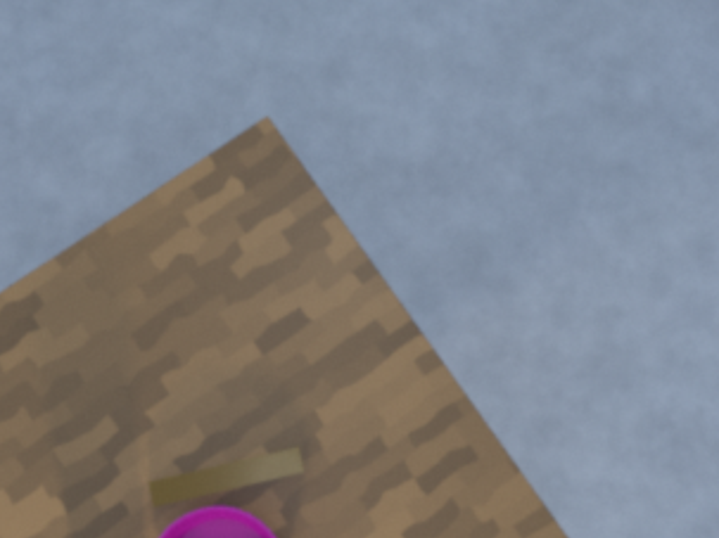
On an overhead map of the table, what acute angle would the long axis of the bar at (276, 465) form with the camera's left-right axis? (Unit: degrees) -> 13°
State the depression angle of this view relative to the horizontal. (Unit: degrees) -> 80°
